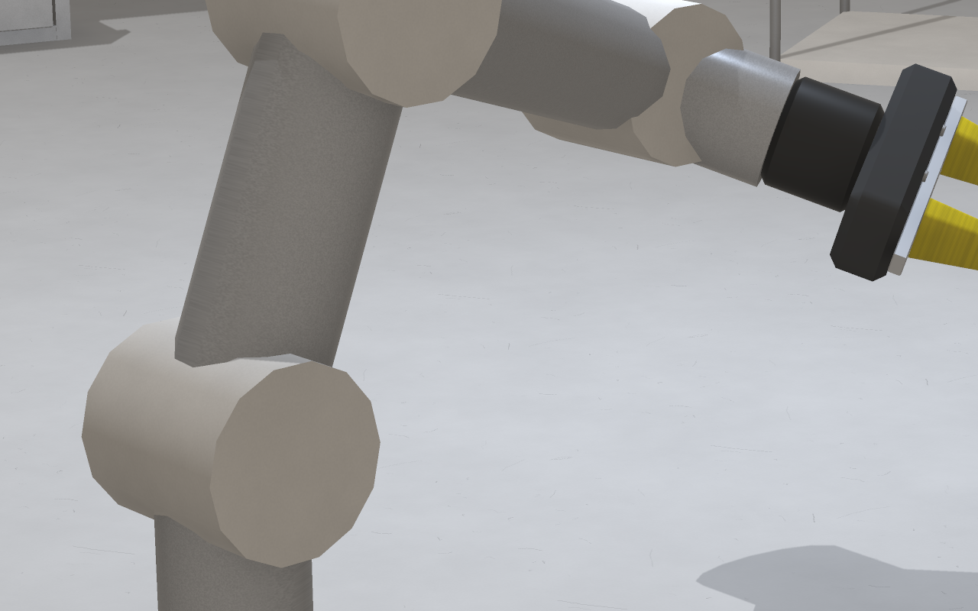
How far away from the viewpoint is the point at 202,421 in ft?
3.611

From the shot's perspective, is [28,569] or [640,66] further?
[28,569]

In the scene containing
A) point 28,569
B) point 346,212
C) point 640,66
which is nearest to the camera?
point 346,212

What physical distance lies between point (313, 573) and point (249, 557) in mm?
400

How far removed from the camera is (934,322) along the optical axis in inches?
74.97

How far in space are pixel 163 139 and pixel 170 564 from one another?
130.1 centimetres

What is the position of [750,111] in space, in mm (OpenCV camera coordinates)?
(112, -83, 1430)

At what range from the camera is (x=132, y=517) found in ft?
5.211

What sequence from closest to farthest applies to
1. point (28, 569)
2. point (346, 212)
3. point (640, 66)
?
point (346, 212) < point (640, 66) < point (28, 569)

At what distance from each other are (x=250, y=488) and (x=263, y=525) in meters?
0.015

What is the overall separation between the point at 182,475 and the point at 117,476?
4.5 cm

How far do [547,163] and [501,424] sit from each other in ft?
2.024

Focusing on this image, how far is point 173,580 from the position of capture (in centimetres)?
113.7

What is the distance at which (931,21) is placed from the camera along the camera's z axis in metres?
2.736

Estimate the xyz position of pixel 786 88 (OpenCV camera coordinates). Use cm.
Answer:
(12.8, -9.3, 143.3)

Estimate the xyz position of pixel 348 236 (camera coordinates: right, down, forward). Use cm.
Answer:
(-4.7, -2.3, 112.6)

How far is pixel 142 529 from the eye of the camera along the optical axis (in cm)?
157.1

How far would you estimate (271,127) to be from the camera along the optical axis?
3.667ft

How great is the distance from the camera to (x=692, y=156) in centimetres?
144.5

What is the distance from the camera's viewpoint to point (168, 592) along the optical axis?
1.141 m

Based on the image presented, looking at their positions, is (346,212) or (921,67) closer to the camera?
(346,212)

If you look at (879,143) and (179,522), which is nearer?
(179,522)
